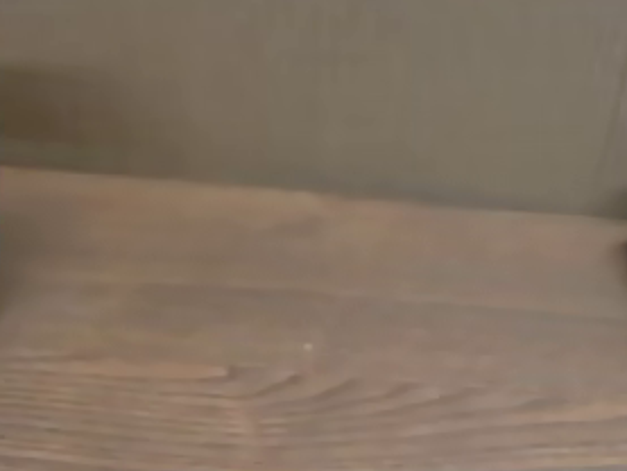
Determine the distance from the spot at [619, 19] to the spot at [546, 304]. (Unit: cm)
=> 23 cm
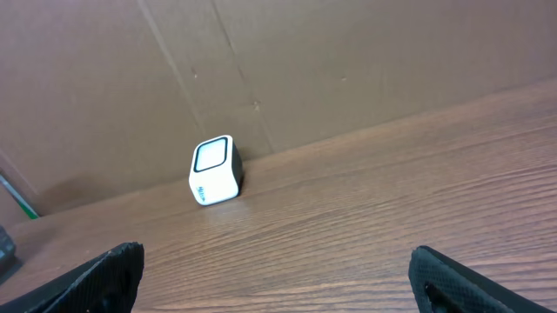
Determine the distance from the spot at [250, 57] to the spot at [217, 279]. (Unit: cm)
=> 41 cm
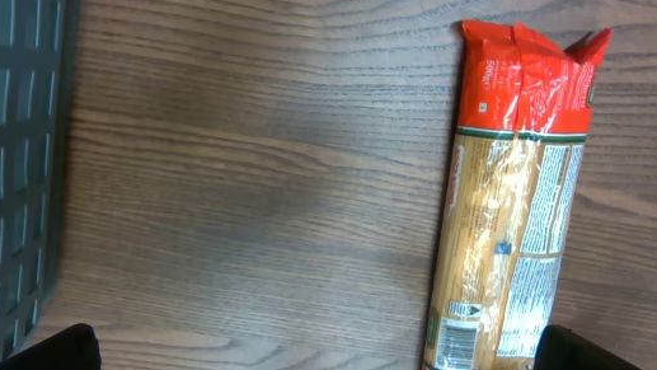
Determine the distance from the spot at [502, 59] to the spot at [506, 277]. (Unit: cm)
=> 14 cm
